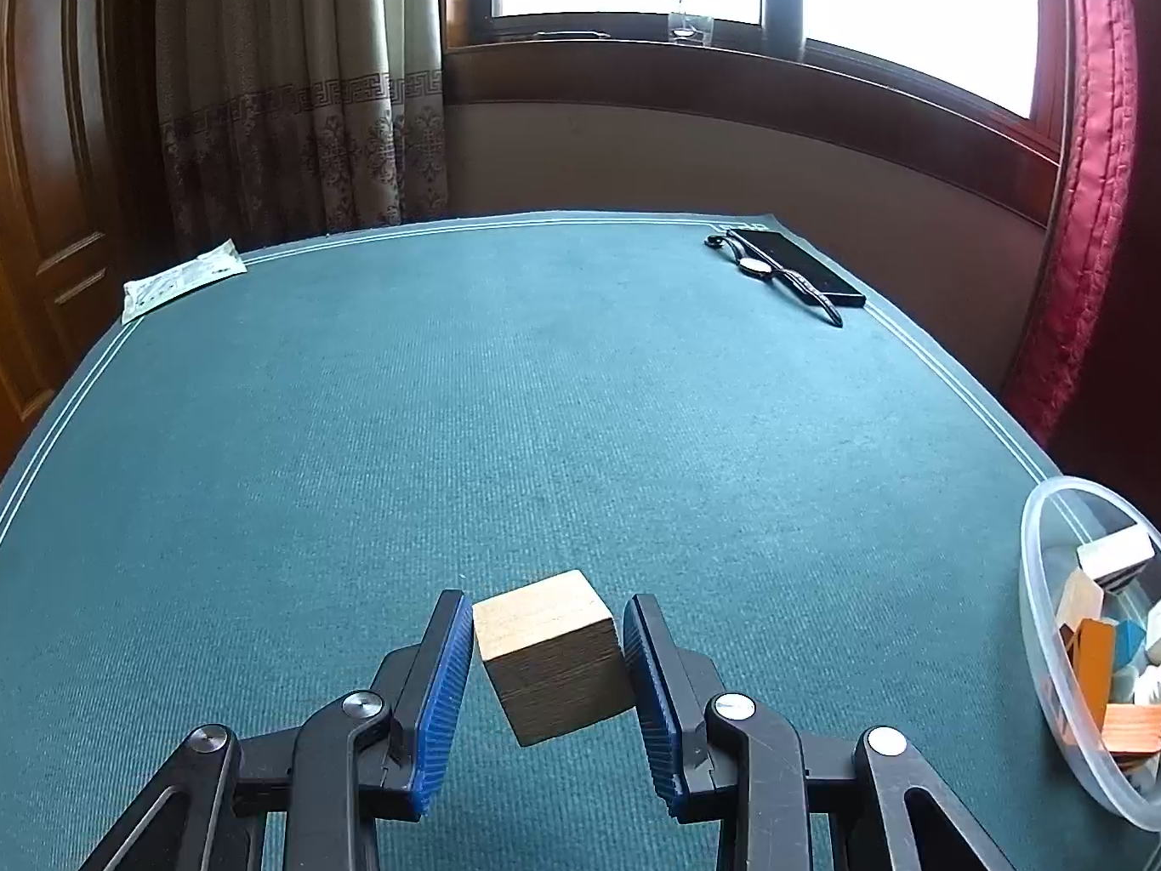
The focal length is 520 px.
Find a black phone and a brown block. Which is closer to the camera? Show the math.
Black phone: pixel (791, 255), depth ≈ 46.1 cm
Brown block: pixel (545, 639), depth ≈ 10.0 cm
Compare the depths: 10.0 < 46.1
Answer: brown block
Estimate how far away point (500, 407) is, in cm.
28.2
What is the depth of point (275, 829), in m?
0.126
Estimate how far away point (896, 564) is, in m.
0.203
